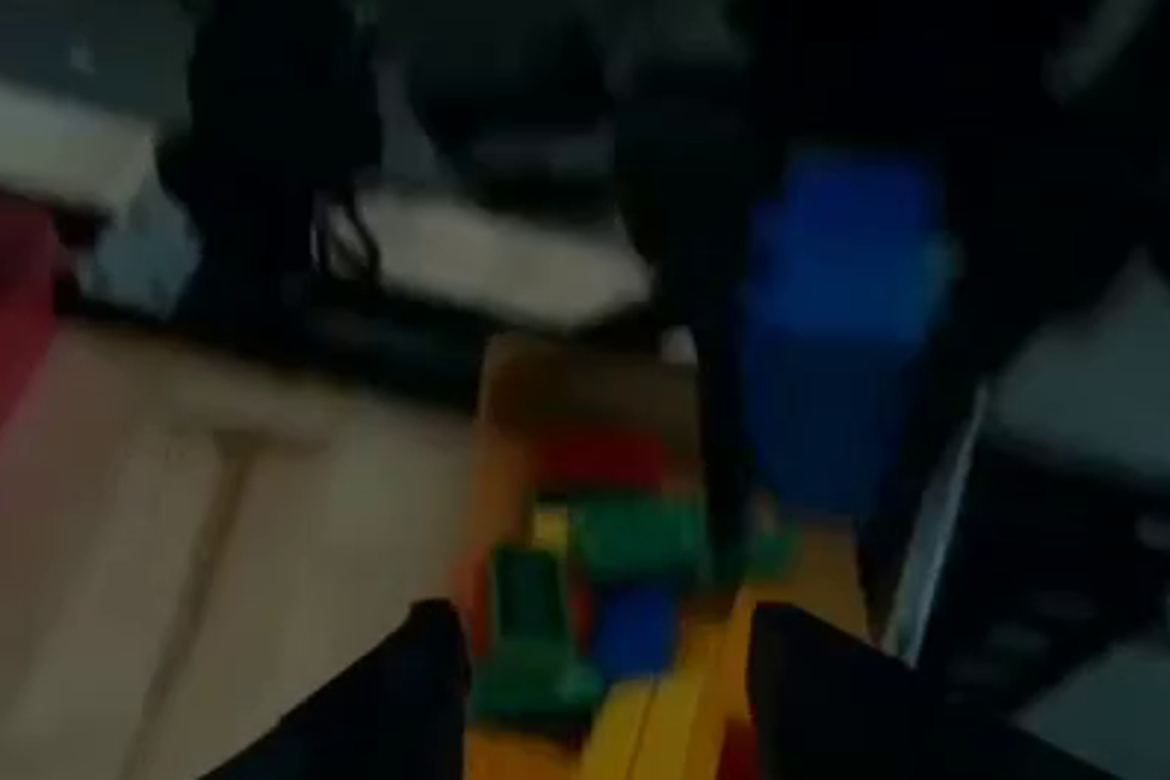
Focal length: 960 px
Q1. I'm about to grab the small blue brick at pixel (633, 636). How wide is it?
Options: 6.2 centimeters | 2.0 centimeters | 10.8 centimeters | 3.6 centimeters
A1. 3.6 centimeters

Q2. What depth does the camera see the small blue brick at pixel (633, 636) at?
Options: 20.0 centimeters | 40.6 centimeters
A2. 40.6 centimeters

